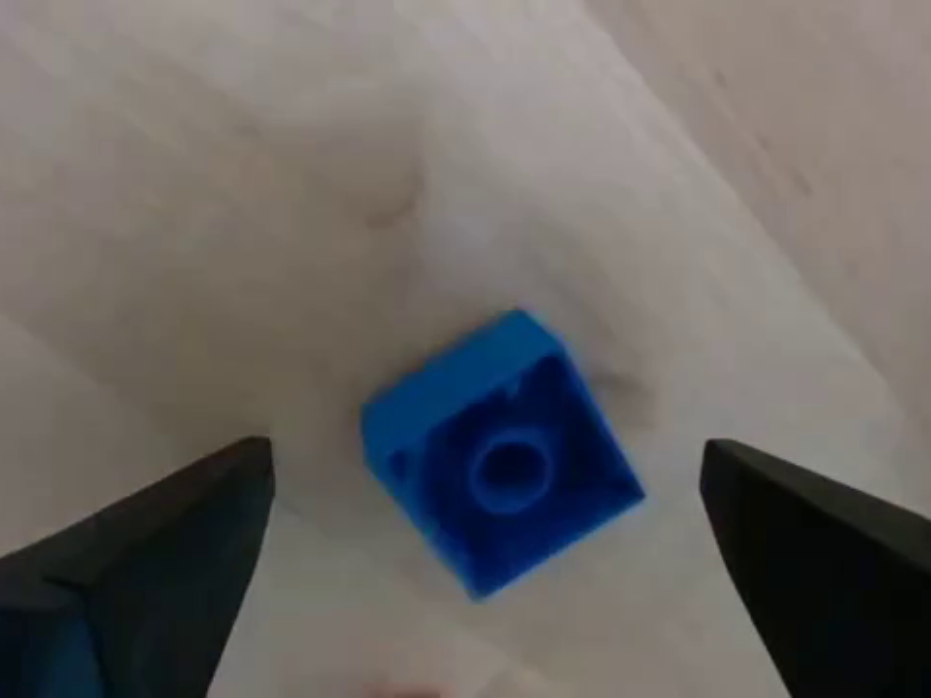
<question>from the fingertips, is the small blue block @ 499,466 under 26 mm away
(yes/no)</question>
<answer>Yes</answer>
